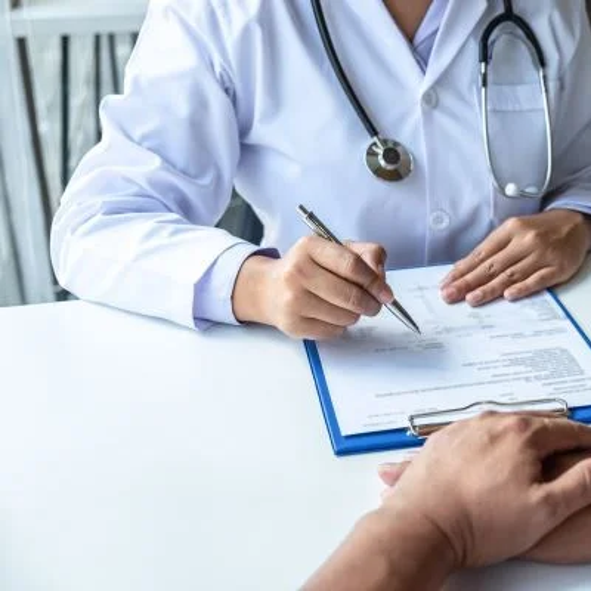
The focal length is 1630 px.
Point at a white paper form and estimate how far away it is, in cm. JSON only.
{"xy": [457, 356], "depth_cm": 124.7}
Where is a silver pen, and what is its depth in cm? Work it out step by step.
Location: (331, 238)
Edge pixels: (299, 206), (420, 333)
Span in pixels = √((420 − 299)² + (333 − 206)²) = 175 px
Physical span ≈ 13.8 cm
Depth = focal length × physical span / span in pixels = 1630 × 13.8 / 175 = 128.5 cm
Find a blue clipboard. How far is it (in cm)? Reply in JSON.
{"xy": [411, 441], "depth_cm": 115.0}
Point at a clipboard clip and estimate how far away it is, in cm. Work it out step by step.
Location: (470, 411)
Edge pixels: (407, 427), (565, 401)
Span in pixels = √((565 − 407)² + (427 − 401)²) = 160 px
Physical span ≈ 11.4 cm
Depth = focal length × physical span / span in pixels = 1630 × 11.4 / 160 = 116.1 cm
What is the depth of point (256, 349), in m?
1.26
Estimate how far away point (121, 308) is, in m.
1.32
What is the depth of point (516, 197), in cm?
150.9
